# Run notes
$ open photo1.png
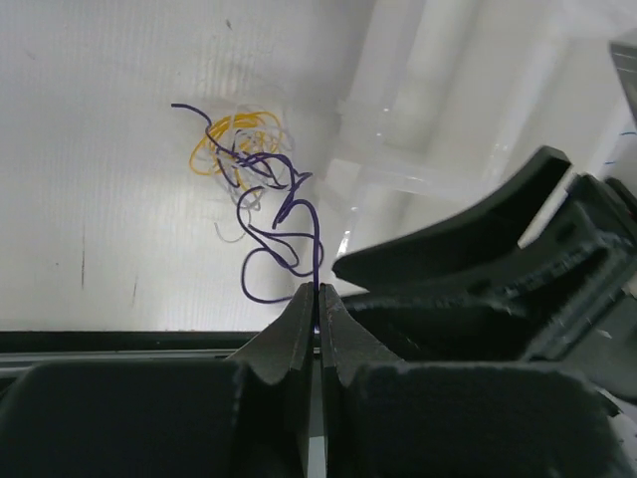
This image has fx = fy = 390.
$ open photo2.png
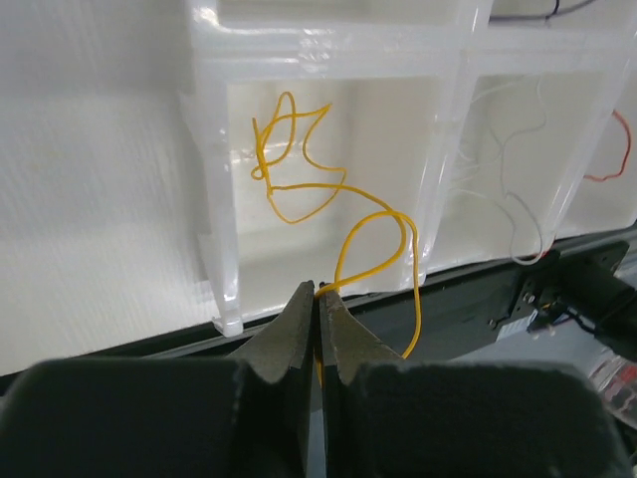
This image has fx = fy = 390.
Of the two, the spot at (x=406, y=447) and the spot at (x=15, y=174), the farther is the spot at (x=15, y=174).
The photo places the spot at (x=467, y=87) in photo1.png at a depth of 34.7 cm.
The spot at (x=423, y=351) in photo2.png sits 45.5 cm from the camera.
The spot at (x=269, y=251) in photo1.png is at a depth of 37.5 cm.
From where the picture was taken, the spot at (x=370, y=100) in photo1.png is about 28.3 cm away.
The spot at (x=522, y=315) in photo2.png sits 51.0 cm from the camera.
